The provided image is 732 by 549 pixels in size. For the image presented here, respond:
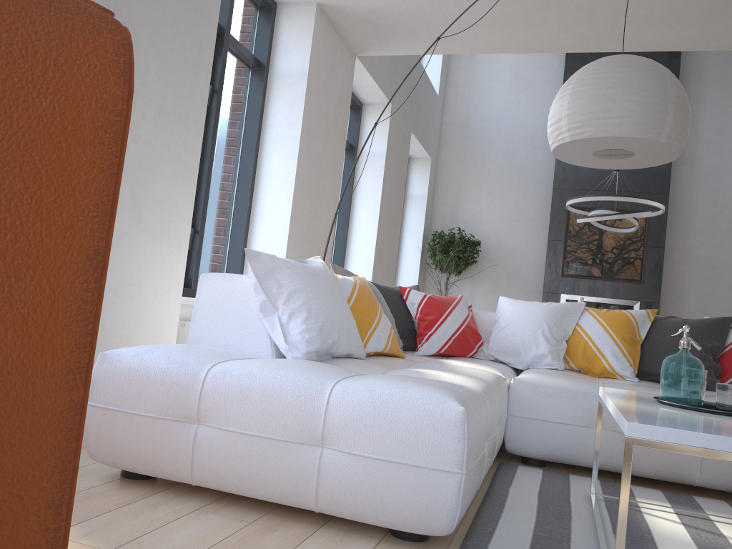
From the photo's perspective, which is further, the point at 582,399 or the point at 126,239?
the point at 126,239

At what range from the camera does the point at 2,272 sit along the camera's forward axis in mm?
327

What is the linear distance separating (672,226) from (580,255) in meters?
1.33

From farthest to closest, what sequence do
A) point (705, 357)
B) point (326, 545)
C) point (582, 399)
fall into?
point (705, 357), point (582, 399), point (326, 545)

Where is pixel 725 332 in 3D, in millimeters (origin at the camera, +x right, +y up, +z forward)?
(1937, -314, 3418)

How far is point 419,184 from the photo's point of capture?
9357mm

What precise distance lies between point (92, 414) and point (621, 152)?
8.58 ft

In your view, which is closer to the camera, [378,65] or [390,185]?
[378,65]

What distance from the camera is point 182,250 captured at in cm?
354

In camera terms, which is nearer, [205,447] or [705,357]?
[205,447]

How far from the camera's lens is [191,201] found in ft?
11.7

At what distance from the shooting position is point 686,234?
8.65 metres

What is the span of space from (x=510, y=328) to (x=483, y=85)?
22.5 ft

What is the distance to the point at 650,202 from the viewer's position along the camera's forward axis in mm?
6417

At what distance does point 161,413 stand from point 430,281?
7839 mm

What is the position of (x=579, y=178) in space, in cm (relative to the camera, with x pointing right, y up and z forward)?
(297, 134, 882)

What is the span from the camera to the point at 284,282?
2441mm

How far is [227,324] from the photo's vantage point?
8.25 ft

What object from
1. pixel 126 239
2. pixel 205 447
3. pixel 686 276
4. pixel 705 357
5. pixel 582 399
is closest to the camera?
pixel 205 447

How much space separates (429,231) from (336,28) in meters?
4.66

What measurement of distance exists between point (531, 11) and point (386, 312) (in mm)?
2802

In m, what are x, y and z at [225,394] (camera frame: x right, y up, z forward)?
(-0.43, -0.36, 1.92)

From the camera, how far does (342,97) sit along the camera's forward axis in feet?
18.6
